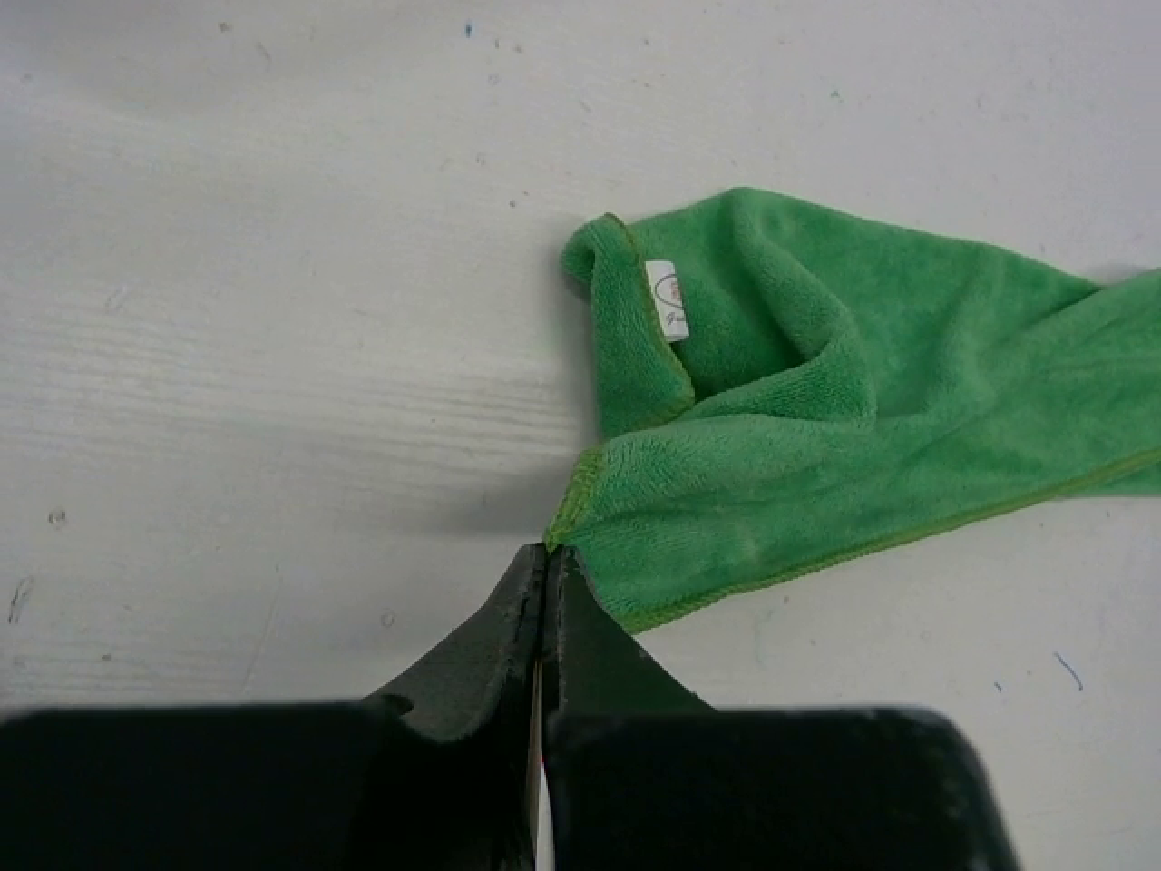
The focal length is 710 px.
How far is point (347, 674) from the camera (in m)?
0.209
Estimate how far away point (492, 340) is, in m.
0.235
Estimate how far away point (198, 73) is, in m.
0.211
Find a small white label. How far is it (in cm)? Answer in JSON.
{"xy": [664, 298], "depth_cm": 24.0}
